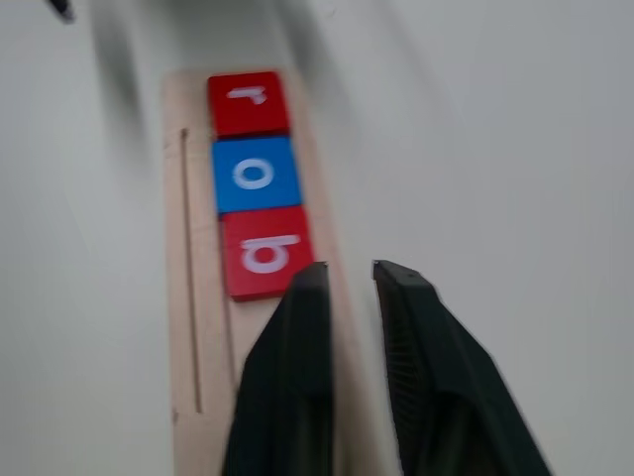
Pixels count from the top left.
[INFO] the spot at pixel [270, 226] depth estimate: 12.6 centimeters
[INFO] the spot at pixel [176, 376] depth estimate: 11.1 centimeters
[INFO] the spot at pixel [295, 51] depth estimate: 16.6 centimeters
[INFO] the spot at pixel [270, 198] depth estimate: 12.9 centimeters
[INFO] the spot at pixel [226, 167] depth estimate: 13.1 centimeters
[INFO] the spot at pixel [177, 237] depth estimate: 12.6 centimeters
